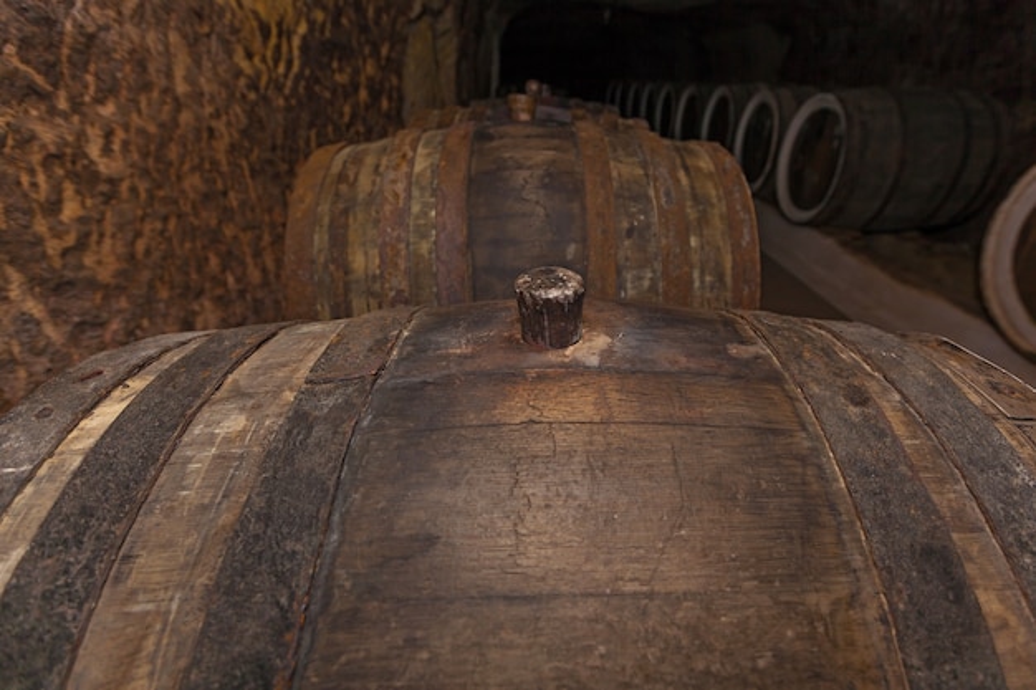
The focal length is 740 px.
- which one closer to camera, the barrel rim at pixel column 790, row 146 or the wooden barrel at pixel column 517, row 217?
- The wooden barrel.
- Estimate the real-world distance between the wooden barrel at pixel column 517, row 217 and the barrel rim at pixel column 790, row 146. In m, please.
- Approx. 1.879 metres.
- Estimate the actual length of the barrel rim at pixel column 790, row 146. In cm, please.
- Approx. 49.5 centimetres.
